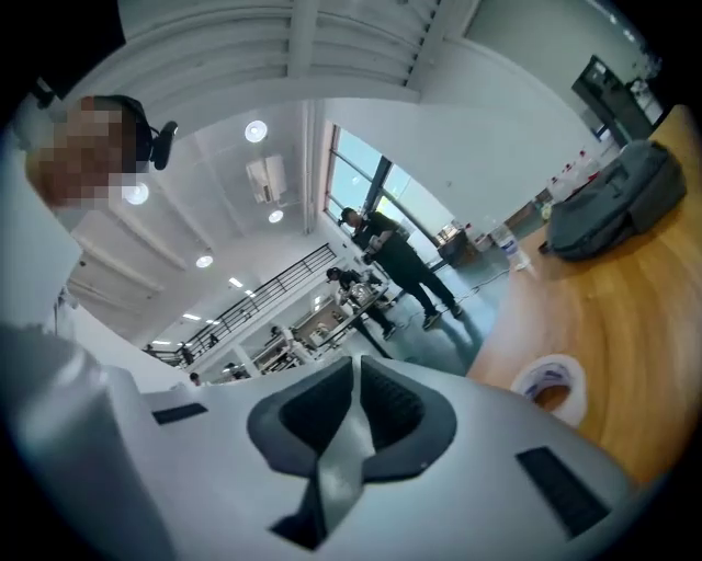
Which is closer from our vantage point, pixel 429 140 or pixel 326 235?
pixel 429 140

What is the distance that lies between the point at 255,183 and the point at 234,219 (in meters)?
1.677

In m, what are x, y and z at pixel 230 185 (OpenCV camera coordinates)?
(-3.541, -2.734, 3.826)

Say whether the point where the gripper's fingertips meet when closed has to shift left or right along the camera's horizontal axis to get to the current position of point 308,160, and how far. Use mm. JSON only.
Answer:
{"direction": "left", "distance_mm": 1253}

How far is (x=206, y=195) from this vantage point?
11.679 feet

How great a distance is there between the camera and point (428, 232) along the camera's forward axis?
11.967 ft

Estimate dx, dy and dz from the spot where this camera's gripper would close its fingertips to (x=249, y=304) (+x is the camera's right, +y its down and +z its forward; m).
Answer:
(-3.983, 0.915, 5.704)

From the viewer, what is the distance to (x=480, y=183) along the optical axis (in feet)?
6.532

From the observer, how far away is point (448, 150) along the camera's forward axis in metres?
2.030

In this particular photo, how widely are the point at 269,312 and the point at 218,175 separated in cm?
459.3

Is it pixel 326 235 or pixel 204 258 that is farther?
pixel 326 235

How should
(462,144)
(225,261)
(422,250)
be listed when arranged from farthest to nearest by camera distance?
(225,261) → (422,250) → (462,144)

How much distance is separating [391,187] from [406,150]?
3.783 ft

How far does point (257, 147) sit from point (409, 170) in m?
3.911

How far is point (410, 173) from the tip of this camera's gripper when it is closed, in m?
3.567

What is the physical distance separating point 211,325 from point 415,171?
26.793ft

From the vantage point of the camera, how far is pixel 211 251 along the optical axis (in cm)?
501.6

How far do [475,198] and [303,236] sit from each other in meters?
6.212

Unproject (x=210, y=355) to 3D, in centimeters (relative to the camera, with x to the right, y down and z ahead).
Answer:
(-477.5, 257.0, 426.7)

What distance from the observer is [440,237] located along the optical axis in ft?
11.239

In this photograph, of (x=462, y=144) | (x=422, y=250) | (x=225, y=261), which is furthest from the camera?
(x=225, y=261)

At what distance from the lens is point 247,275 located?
582.6 centimetres

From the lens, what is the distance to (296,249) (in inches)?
261.18

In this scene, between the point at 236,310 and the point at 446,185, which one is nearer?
the point at 446,185

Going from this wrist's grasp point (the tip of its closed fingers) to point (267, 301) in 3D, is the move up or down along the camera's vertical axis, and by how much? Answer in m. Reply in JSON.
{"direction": "down", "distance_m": 0.816}

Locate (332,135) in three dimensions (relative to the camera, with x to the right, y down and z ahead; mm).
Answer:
(-513, -3809, 3559)

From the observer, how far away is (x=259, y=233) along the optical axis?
6.172 metres
